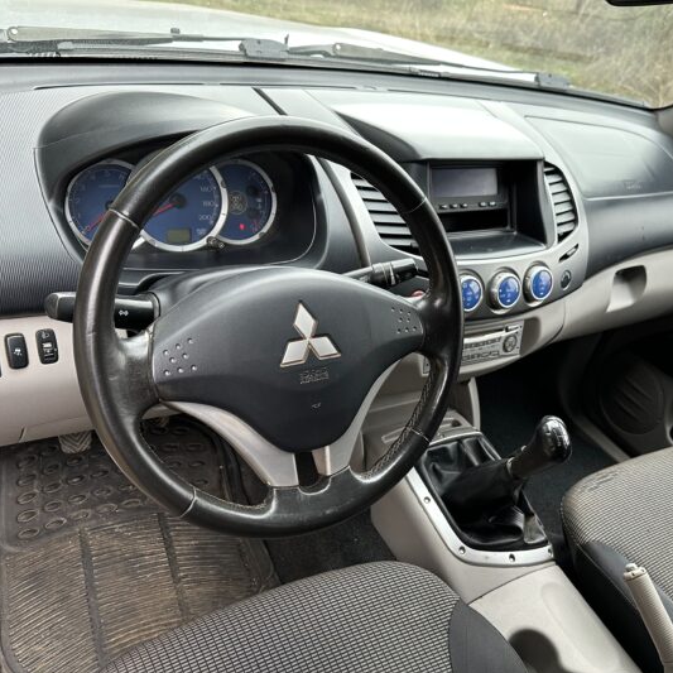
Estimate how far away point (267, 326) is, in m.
0.63
